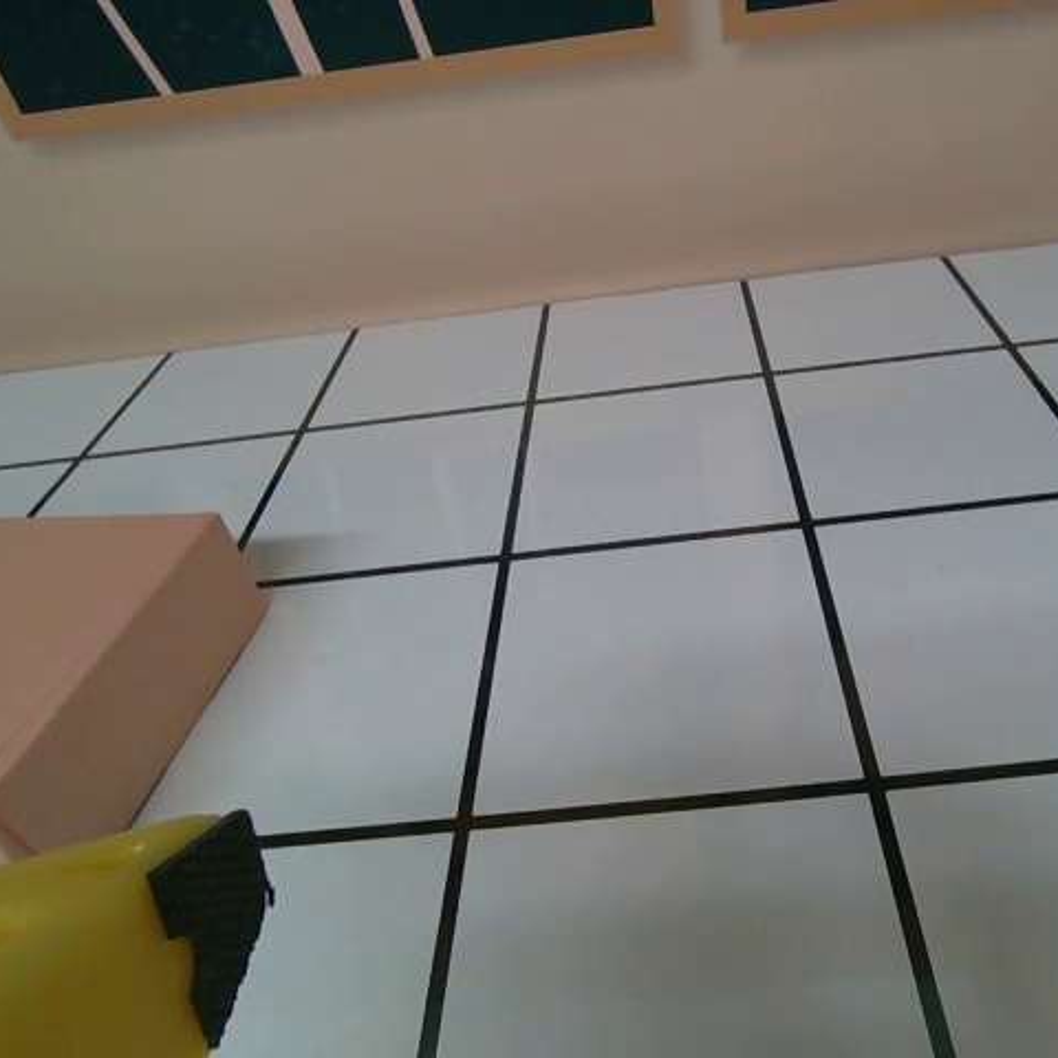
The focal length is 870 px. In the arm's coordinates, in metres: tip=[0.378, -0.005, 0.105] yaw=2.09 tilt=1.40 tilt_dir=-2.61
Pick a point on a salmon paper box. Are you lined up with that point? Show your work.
Salmon paper box: at (76, 662)
Spot straight below the gripper: below the image
Gap right in the image ≈ -0.154 m
Gap up in the image ≈ 0.101 m
Image right, in the arm's axes = (cos(yaw), sin(yaw)) = (cos(2.09), sin(2.09)) = (-0.496, 0.868)
Image up, in the arm's axes = (-sin(yaw), cos(yaw)) = (-0.868, -0.496)
Move = gap right · image right + gap up · image up = -0.154 · (-0.496, 0.868) + 0.101 · (-0.868, -0.496) = (-0.011, -0.184) m
New position = tip + move = (0.378, -0.005) + (-0.011, -0.184) = (0.367, -0.189) m
Length of the move = √((-0.011)² + (-0.184)²) = 0.184 m
Lined up (within 0.02 m)? 0.184 ≥ 0.02, so no
